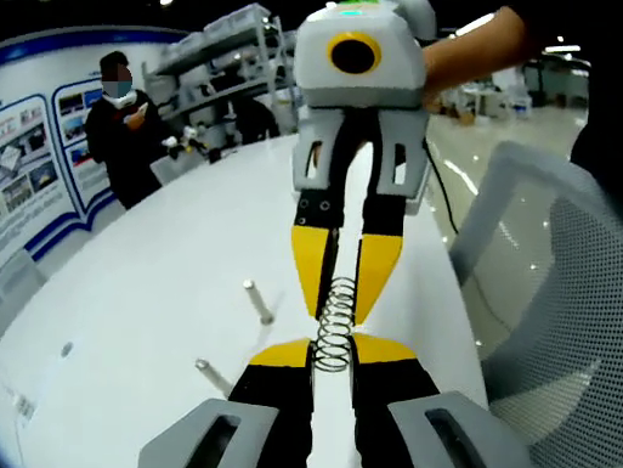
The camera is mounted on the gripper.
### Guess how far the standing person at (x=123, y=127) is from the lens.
Its depth is about 41.7 inches.

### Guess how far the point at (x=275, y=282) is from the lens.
Its depth is about 13.6 inches.

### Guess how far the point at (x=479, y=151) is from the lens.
Its depth is about 104.0 inches.

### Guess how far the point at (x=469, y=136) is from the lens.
Its depth is about 126.7 inches.

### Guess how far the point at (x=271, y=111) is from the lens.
Its depth is about 79.4 inches.

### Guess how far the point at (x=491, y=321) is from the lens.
Its depth is about 8.4 inches.

